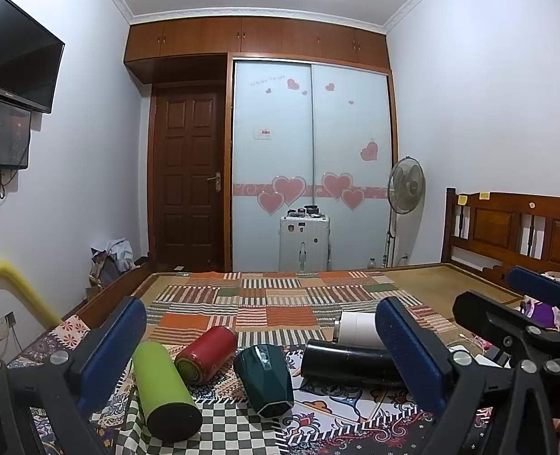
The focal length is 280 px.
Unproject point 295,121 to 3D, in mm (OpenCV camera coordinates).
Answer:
(137, -901, 2252)

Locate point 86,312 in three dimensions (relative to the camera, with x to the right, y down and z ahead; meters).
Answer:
(-0.597, 0.272, 0.680)

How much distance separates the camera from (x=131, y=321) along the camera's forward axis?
0.301ft

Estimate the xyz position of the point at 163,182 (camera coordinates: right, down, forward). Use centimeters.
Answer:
(-124.1, -47.6, 274.2)

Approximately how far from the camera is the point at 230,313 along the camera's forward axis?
102.2 centimetres

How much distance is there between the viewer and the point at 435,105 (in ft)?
5.602

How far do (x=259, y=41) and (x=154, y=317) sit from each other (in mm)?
2327

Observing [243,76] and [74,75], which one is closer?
[74,75]

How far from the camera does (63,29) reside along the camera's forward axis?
3.104 feet

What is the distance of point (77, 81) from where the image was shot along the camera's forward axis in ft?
4.194

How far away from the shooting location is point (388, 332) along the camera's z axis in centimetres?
9.9

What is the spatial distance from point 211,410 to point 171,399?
9.0 centimetres

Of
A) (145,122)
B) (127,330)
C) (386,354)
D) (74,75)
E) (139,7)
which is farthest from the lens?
(145,122)

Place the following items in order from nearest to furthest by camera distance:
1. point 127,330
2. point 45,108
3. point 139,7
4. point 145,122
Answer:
1. point 127,330
2. point 45,108
3. point 139,7
4. point 145,122

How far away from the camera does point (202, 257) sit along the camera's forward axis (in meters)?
2.883

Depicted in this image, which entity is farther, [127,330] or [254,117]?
[254,117]

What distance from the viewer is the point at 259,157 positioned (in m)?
2.266

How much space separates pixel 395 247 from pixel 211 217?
6.078ft

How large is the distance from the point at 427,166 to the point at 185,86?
253.5 cm

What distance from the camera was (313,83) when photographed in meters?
2.210

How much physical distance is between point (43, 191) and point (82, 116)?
0.666 m

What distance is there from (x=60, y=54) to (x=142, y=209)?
1.990m

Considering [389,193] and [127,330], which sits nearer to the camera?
[127,330]
